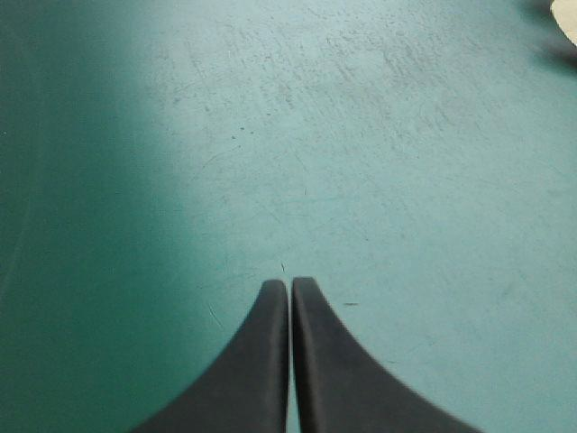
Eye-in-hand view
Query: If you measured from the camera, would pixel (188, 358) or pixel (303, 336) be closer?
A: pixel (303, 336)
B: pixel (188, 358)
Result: A
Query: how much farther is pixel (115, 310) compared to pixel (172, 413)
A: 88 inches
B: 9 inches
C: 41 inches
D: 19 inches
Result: B
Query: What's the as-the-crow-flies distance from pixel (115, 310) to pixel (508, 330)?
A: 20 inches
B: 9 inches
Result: B
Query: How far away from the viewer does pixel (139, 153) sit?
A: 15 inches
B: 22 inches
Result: A
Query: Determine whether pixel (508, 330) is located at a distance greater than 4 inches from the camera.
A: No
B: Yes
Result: B
